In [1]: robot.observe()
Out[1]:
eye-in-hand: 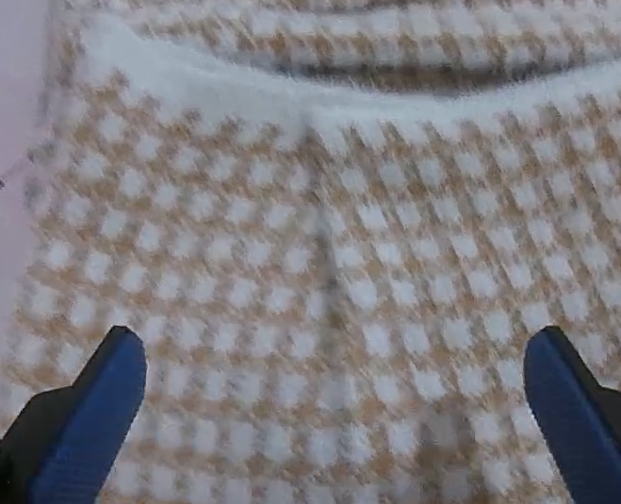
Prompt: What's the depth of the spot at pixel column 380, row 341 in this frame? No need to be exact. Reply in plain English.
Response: Along the camera's viewing axis, the spot at pixel column 380, row 341 is 15 centimeters out.

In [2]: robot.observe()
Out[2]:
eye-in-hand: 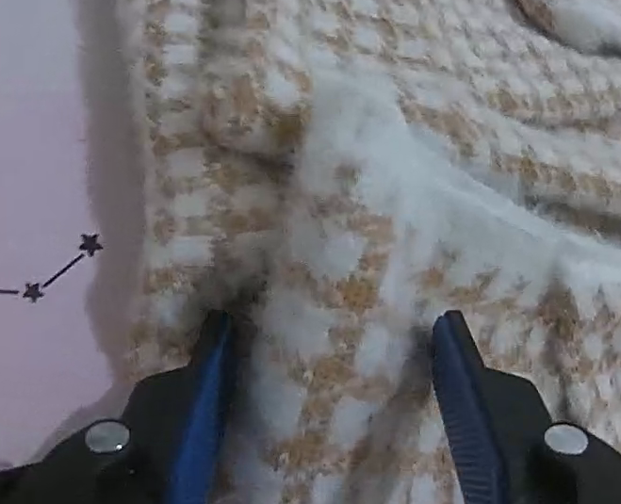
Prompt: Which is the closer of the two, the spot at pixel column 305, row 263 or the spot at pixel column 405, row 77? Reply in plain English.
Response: Weighing the spot at pixel column 305, row 263 against the spot at pixel column 405, row 77 for camera distance, the nearer is the spot at pixel column 305, row 263.

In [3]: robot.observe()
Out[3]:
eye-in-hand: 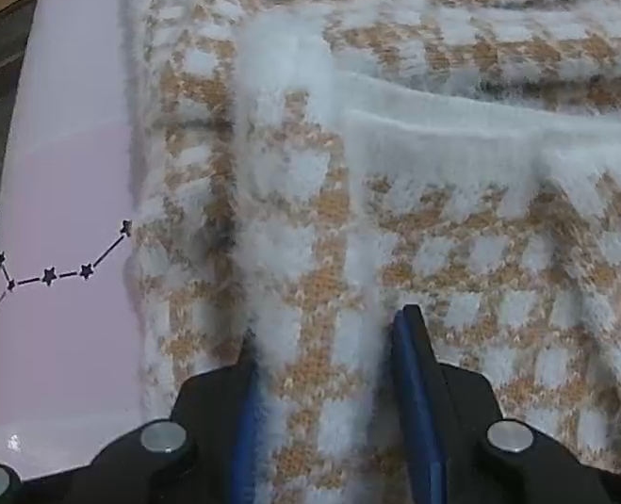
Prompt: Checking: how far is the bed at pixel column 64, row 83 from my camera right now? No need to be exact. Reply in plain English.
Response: The depth of the bed at pixel column 64, row 83 is 20 centimeters.

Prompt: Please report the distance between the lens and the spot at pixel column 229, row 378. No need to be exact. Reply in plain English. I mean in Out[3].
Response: The camera sees the spot at pixel column 229, row 378 at a depth of 10 centimeters.

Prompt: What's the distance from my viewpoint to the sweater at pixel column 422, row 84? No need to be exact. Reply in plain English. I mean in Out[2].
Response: The distance from the camera to the sweater at pixel column 422, row 84 comes out to 14 centimeters.

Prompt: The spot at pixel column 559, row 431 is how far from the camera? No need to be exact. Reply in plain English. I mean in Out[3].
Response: The camera is separated from the spot at pixel column 559, row 431 by 10 centimeters.

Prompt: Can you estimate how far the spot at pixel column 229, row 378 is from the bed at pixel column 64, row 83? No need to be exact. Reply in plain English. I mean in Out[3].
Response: A string stretched from the bed at pixel column 64, row 83 to the spot at pixel column 229, row 378 would measure 15 centimeters.

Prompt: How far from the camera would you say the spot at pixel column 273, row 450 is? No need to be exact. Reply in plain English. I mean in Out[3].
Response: The range from the camera to the spot at pixel column 273, row 450 is 10 centimeters.

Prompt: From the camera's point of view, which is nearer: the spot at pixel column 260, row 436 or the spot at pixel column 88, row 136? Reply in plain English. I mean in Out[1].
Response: Measured from the camera, the closer of the spot at pixel column 260, row 436 and the spot at pixel column 88, row 136 is the spot at pixel column 260, row 436.

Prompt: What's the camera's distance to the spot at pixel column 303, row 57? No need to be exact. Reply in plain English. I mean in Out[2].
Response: Relative to the camera, the spot at pixel column 303, row 57 sits at a depth of 13 centimeters.

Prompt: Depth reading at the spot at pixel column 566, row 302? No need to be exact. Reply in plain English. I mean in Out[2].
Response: The camera is separated from the spot at pixel column 566, row 302 by 14 centimeters.

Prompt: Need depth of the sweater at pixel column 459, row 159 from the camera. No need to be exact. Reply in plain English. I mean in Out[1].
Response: The estimated depth of the sweater at pixel column 459, row 159 from the camera is 17 centimeters.

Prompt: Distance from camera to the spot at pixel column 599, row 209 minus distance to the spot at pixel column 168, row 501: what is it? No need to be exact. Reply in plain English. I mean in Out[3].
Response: Subtracting the depth of the spot at pixel column 168, row 501 from that of the spot at pixel column 599, row 209 gives 4 centimeters.

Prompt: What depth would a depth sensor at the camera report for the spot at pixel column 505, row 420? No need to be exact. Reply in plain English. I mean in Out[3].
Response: From the look of it, the spot at pixel column 505, row 420 is 8 centimeters from the camera.

